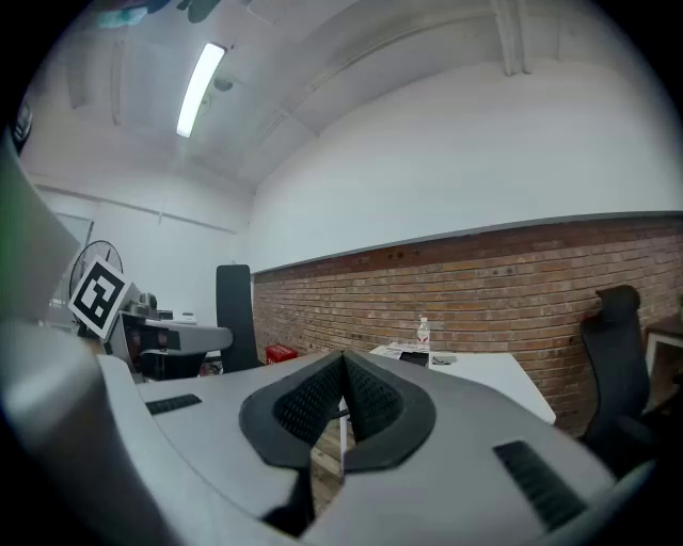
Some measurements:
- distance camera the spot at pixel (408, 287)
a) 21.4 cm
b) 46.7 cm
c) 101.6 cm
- c
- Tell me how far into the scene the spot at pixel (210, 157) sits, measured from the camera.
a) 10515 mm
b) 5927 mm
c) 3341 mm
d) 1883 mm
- d
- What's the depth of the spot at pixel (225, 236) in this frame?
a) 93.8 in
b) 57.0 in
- a
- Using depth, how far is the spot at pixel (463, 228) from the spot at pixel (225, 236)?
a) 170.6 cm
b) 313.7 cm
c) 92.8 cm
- b
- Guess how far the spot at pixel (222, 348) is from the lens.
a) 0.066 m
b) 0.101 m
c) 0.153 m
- c
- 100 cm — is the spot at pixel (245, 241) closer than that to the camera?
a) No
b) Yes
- a
